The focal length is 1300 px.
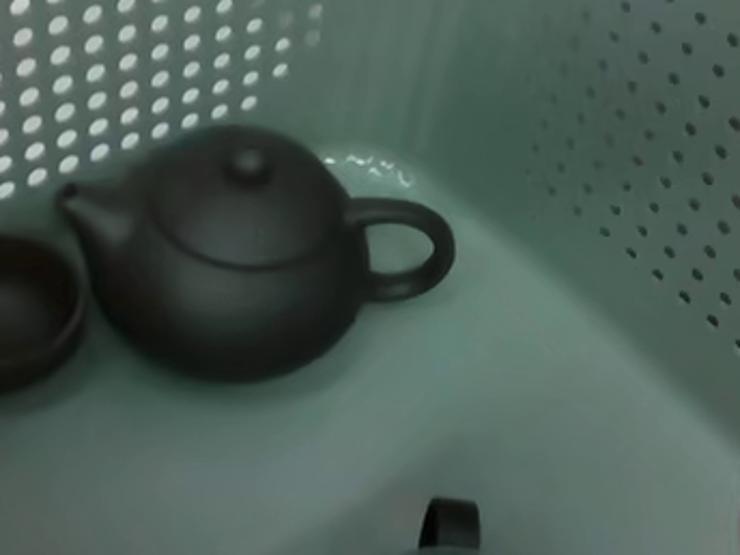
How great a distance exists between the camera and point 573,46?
1.202ft

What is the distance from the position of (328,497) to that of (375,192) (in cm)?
11.9

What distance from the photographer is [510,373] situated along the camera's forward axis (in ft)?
1.312

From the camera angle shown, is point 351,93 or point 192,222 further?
point 351,93

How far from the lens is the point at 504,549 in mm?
361

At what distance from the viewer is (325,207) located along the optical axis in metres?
0.365

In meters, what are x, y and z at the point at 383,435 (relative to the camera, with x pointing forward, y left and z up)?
(0.379, -0.004, -0.045)

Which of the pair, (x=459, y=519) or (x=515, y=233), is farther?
(x=515, y=233)

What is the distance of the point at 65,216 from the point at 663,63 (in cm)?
17.1

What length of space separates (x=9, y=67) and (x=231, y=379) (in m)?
0.105

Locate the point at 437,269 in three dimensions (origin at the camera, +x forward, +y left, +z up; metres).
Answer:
(0.402, -0.021, 0.002)

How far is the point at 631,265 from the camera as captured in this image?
39.1cm

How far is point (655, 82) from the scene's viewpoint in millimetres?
351

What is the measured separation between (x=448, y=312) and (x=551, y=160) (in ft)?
0.190

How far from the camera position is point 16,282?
0.367m

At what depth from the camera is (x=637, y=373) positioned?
40.5 cm

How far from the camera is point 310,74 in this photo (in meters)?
0.410

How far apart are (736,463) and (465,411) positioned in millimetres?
79

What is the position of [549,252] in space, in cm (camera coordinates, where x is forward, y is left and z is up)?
(41.8, -5.7, 0.8)

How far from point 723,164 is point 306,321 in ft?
0.391
